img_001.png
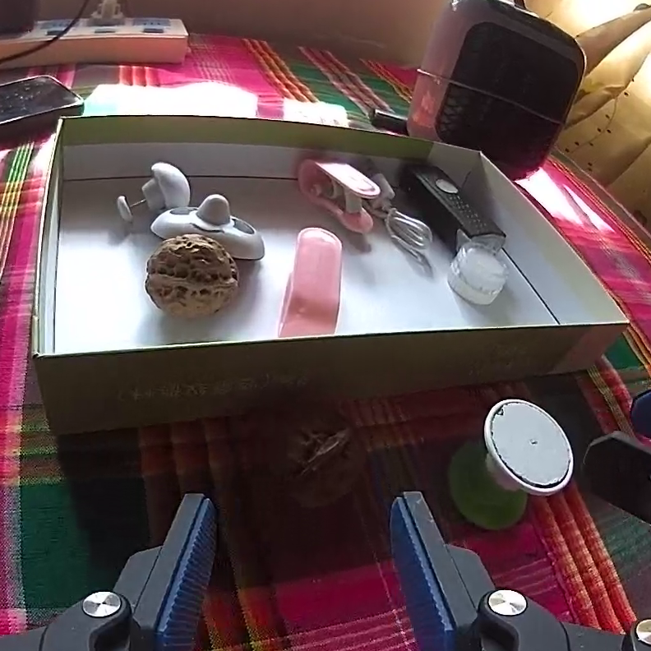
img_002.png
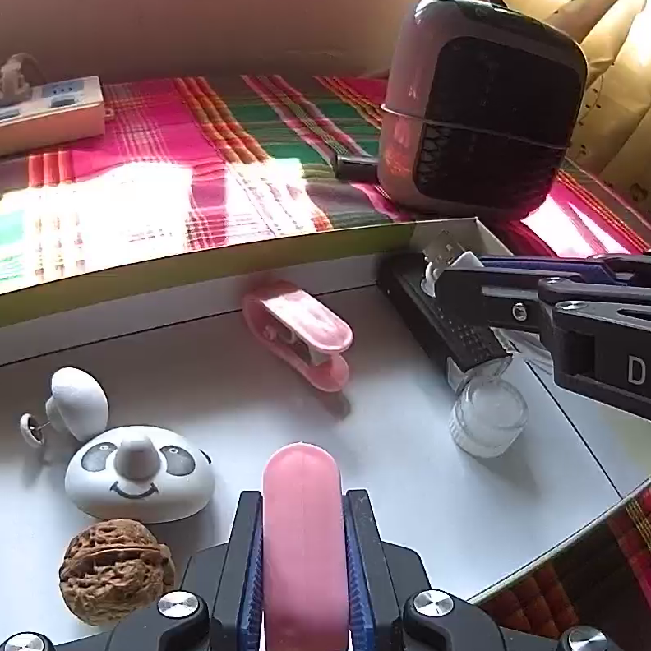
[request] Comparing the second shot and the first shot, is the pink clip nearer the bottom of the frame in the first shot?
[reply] no
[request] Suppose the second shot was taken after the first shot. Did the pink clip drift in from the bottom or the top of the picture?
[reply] the top
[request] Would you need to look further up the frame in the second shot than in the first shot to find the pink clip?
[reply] no
